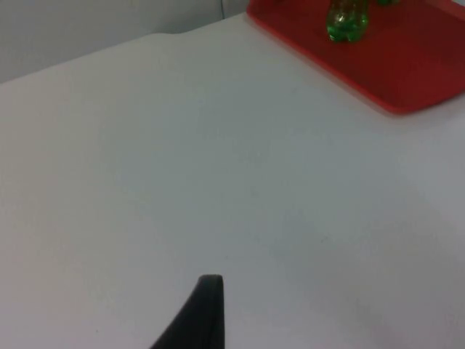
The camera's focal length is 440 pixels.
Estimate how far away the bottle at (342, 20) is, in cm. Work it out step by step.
Actual size: about 6.0 cm
Edges: (326, 20), (368, 20)
Apparent size = 368 - 326 = 42 px
Depth = focal length * actual size / apparent size = 440 * 6.0 / 42 = 62.9 cm
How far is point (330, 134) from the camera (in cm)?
55.5
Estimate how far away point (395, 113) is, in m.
0.56
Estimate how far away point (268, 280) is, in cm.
43.1
